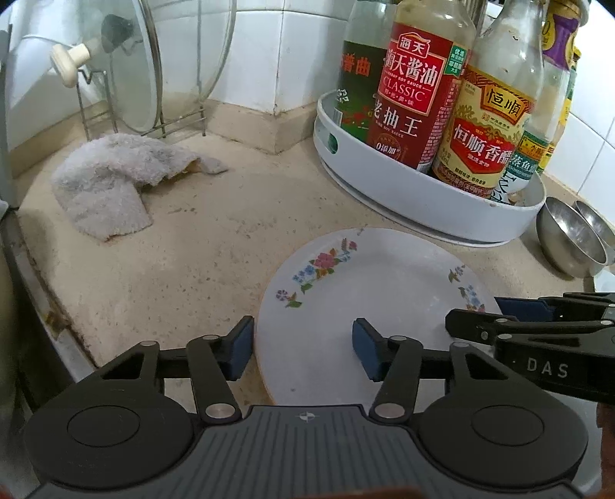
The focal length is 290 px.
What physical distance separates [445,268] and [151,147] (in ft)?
0.881

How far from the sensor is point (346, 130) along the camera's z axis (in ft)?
0.862

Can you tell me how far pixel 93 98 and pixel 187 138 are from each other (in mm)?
201

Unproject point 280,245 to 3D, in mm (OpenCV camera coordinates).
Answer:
(-20, -11, 218)

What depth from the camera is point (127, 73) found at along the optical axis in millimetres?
206

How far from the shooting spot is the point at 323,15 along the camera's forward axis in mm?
247

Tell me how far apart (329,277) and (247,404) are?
0.091m

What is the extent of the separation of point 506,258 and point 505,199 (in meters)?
0.061

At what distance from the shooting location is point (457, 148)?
0.193 meters

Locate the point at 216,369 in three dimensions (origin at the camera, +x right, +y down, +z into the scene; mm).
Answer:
(-28, 34, 80)

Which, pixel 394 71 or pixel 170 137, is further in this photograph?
pixel 170 137

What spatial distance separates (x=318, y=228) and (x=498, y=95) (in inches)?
7.10

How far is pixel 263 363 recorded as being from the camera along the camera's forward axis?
0.438ft

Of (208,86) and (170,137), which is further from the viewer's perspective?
(170,137)

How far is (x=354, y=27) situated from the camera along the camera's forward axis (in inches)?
7.61

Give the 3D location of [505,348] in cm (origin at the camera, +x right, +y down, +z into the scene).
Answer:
(8.3, 3.7, 9.4)

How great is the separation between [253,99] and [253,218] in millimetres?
169

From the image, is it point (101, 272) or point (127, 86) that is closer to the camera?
point (101, 272)

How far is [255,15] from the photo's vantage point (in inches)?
8.70

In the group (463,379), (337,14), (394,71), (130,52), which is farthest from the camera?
(337,14)

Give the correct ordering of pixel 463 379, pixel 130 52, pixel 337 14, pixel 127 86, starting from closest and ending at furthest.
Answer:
1. pixel 463 379
2. pixel 130 52
3. pixel 127 86
4. pixel 337 14

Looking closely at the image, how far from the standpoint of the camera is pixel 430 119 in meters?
0.184

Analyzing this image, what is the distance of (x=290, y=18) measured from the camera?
0.221m
